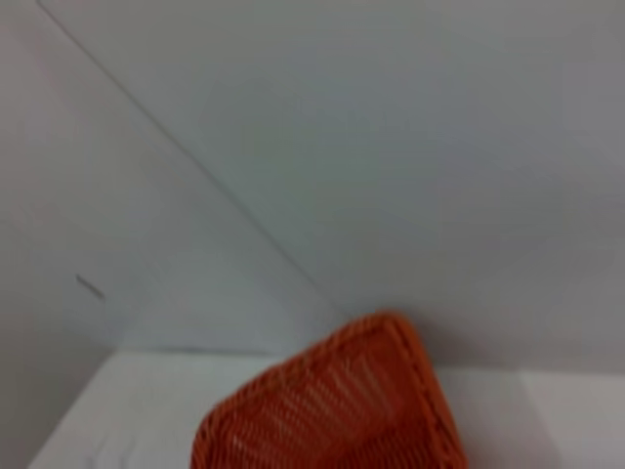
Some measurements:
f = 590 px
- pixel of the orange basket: (332, 410)
